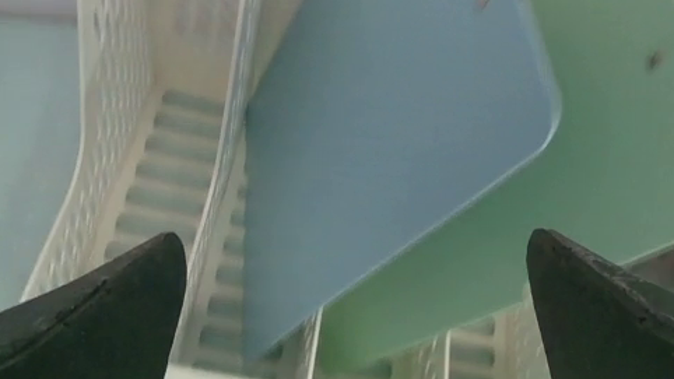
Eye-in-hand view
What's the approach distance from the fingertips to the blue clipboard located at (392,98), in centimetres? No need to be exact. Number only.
12
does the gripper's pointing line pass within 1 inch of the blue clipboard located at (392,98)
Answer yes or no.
No.
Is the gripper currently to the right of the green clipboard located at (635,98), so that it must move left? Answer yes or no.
No.
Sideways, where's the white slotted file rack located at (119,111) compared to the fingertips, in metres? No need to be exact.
left 0.16
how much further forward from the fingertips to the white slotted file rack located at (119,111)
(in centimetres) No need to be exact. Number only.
21
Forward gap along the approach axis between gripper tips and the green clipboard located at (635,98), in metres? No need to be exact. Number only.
0.10
